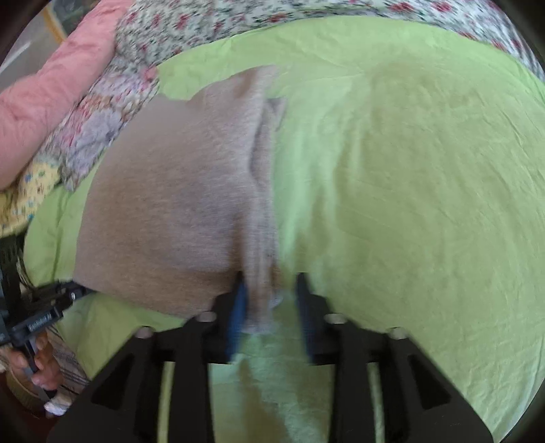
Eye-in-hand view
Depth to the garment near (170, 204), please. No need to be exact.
12 centimetres
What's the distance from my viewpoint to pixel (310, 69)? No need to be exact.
26 centimetres
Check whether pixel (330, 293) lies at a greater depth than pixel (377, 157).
No
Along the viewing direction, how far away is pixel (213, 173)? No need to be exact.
12 centimetres
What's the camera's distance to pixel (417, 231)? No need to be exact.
10 centimetres
